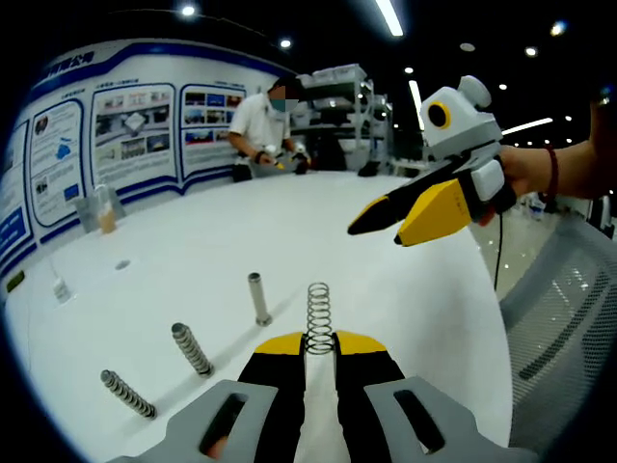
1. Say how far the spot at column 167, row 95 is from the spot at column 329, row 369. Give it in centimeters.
~245.2 centimeters
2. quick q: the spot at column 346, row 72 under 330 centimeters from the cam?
yes
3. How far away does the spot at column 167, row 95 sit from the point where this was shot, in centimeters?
~129.7 centimeters
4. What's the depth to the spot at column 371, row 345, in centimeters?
~8.6 centimeters
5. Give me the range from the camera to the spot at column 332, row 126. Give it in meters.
~2.070 meters
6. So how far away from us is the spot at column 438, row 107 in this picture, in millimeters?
~132 millimeters
